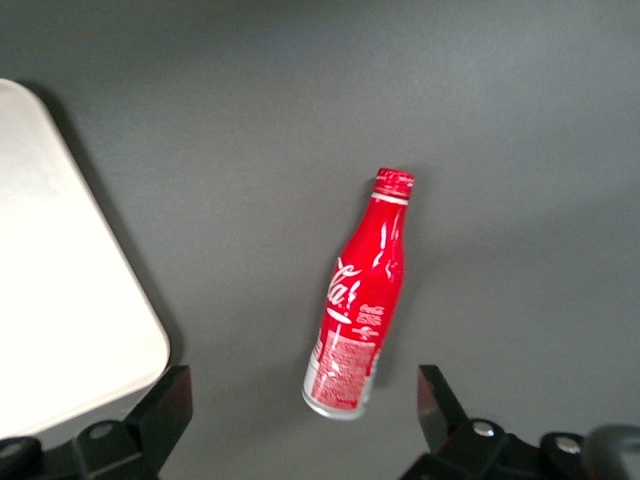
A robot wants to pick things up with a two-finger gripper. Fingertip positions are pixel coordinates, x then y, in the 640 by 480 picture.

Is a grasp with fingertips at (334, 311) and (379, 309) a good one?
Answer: No

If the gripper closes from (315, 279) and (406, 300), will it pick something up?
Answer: Yes

